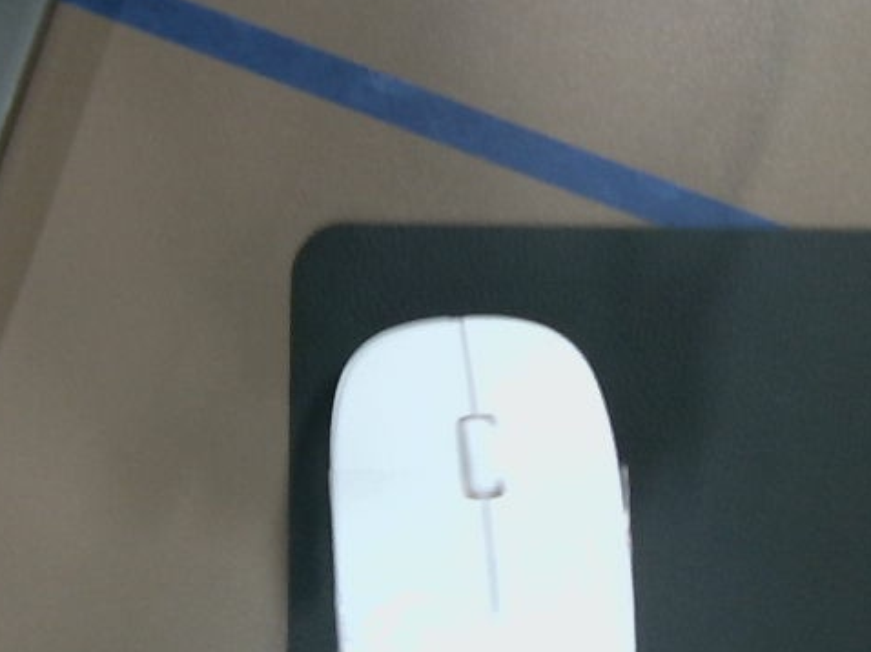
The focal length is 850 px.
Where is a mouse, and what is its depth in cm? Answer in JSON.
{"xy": [480, 485], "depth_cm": 15.4}
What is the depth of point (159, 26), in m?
0.19
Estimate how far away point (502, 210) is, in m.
0.19
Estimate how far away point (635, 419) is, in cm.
18.9
